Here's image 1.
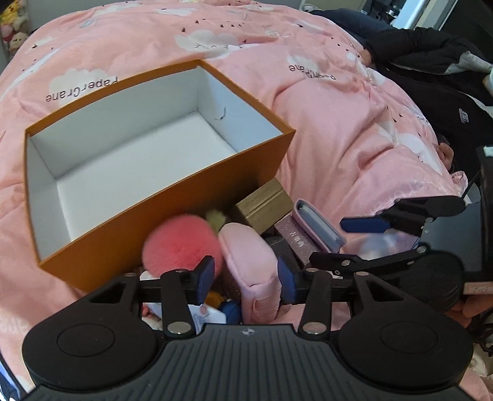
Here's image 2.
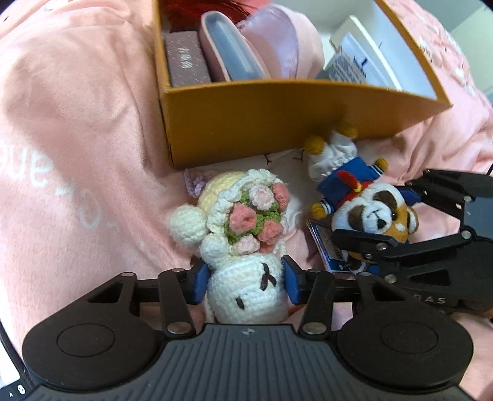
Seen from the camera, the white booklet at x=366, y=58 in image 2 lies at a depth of 141 millimetres.
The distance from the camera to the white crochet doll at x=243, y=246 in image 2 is 124 millimetres.
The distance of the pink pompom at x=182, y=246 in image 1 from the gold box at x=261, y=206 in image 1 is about 98 millimetres.
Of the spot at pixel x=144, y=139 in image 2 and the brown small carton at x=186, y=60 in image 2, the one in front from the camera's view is the brown small carton at x=186, y=60 in image 2.
